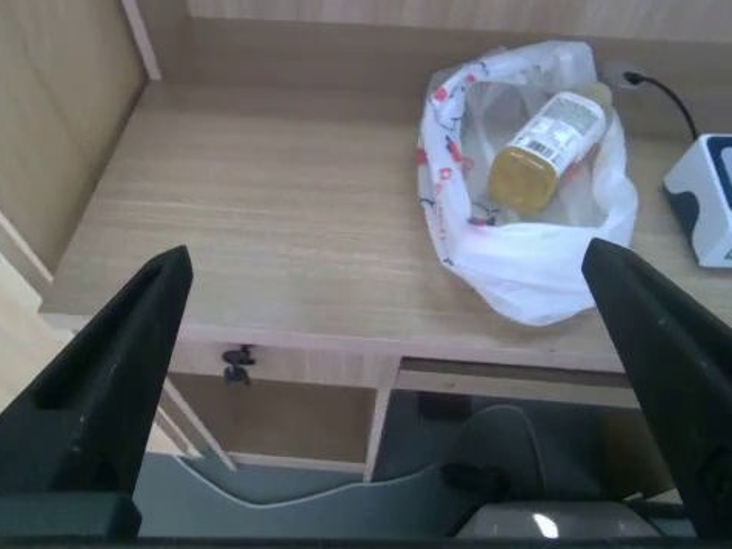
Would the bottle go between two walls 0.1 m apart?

Yes.

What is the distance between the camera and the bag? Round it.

0.38 m.

